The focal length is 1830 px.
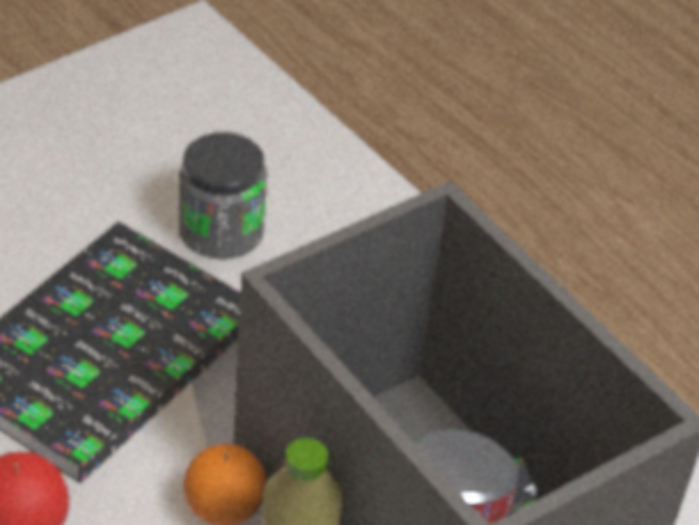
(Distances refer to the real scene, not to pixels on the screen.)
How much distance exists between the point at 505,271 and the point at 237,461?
0.260 meters

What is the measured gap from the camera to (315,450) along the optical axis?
133.7 cm

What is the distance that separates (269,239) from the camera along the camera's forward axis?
1732 millimetres

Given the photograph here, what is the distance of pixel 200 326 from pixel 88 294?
0.354 feet

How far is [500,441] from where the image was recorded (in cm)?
154.1

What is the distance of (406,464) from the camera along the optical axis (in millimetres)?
1275

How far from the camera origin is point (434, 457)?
1400 mm

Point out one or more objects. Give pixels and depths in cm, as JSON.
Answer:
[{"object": "jar", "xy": [223, 196], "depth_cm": 164.9}, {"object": "book", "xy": [95, 349], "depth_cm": 158.4}]

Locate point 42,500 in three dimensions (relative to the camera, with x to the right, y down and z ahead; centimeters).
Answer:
(-24.0, 18.6, 141.1)

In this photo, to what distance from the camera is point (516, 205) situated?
272.4 cm

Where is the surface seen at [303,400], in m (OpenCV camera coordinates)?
(-0.035, 0.104, 1.378)

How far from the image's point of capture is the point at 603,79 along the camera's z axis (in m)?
2.948

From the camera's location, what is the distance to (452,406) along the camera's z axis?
1.588 meters
